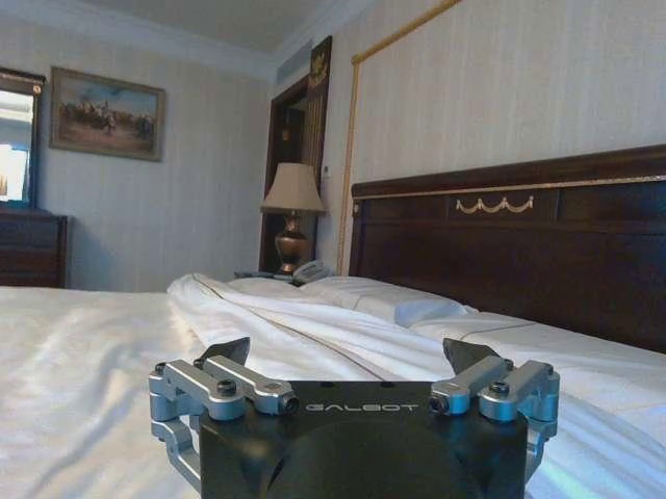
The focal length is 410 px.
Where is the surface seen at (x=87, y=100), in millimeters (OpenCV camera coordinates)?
(-1845, -1163, 3096)

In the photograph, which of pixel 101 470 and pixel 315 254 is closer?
pixel 101 470

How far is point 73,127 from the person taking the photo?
3.069 m

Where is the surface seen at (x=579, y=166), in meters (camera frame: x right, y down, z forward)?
(0.742, -0.252, 1.198)

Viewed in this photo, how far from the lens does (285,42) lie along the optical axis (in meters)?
3.363

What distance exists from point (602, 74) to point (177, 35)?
3.233 m

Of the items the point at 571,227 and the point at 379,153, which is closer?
the point at 571,227

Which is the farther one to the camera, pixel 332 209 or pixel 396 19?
pixel 332 209

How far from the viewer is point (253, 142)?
372.3 centimetres

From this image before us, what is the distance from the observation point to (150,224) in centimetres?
338.3

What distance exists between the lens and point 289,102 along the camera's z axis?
11.426 feet

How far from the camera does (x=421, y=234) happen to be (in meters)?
1.810

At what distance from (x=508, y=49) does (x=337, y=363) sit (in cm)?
141.9

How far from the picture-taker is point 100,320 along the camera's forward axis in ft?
3.307

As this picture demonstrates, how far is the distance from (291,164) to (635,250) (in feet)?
6.259

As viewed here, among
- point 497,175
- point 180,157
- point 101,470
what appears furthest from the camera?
point 180,157

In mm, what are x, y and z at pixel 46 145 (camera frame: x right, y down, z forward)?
(-2102, -796, 3006)

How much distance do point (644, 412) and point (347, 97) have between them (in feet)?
7.438

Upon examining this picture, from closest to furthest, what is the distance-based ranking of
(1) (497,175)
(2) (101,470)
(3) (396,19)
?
(2) (101,470) < (1) (497,175) < (3) (396,19)

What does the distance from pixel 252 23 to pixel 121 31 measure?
1036 mm

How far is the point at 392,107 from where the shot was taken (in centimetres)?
211.6

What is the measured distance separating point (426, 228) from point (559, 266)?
62.7 cm

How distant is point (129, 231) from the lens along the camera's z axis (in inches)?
130.56
